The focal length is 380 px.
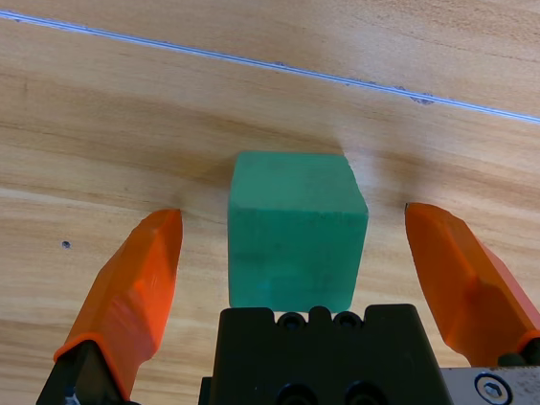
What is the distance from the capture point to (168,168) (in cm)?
14.4

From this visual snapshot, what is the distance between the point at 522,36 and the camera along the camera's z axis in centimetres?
11.9

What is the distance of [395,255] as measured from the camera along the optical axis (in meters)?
0.164

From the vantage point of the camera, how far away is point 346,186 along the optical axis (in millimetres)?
118

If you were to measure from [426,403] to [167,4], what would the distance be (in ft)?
0.402

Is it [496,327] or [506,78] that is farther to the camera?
[506,78]

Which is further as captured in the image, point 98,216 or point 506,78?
point 98,216

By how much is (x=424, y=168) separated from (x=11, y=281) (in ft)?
0.617

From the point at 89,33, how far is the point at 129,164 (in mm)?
46

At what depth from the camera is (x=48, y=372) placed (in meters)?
0.208

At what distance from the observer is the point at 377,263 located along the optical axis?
167mm

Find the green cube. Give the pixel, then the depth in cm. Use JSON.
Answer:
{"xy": [296, 232], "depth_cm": 10.7}

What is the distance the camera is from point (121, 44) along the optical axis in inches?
4.77

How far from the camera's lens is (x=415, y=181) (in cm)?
14.6

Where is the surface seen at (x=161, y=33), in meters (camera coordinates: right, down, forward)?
(-0.035, -0.054, 0.119)

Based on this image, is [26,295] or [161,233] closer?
[161,233]

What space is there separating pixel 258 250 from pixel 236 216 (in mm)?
13

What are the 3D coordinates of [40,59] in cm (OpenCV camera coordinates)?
(-7.6, -4.7, 12.4)
